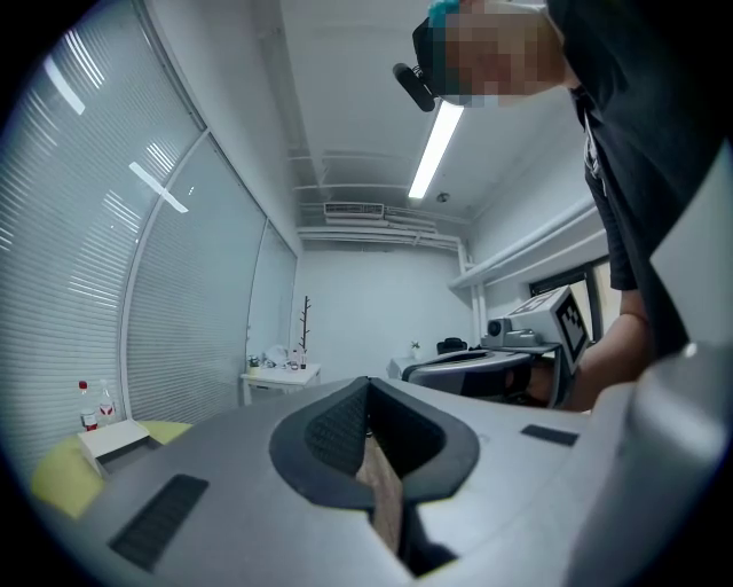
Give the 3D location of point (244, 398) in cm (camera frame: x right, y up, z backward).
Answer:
(-114.0, -99.4, -126.6)

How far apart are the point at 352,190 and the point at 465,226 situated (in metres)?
2.319

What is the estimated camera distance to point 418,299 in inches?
120.35

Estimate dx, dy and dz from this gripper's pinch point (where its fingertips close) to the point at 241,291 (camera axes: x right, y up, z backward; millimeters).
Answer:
(-1179, 58, -1298)

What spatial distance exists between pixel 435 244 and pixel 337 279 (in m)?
1.906

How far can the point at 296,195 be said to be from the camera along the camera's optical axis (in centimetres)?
249.8

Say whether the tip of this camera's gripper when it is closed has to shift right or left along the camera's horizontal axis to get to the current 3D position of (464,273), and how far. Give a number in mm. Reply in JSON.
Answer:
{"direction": "right", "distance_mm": 1637}

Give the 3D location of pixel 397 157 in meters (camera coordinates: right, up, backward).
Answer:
(0.449, 1.925, -2.081)

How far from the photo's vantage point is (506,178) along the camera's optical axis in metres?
1.947

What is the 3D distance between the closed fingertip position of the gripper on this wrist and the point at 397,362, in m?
2.628

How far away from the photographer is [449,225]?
3.106 m

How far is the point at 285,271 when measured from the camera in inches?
96.53

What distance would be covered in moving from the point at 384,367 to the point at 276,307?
75.87 inches

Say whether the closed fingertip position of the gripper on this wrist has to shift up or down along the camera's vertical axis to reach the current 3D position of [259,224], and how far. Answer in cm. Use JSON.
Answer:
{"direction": "up", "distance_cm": 79.7}

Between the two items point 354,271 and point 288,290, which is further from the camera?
point 354,271

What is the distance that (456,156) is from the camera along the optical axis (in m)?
1.870

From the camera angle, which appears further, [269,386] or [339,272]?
[339,272]

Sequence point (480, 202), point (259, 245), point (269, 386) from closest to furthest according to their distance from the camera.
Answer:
point (269, 386) → point (259, 245) → point (480, 202)

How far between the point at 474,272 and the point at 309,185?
9.941ft

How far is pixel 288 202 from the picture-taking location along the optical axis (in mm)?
2248

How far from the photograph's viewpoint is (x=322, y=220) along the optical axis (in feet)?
10.003

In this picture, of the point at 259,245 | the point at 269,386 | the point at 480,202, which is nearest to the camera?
the point at 269,386

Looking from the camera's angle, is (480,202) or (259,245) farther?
(480,202)

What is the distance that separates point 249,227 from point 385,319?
7.767ft

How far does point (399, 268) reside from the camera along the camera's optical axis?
3.170 meters

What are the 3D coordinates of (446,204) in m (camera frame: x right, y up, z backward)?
(1.443, 1.592, -2.778)

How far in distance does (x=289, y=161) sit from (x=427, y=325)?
3.472 meters
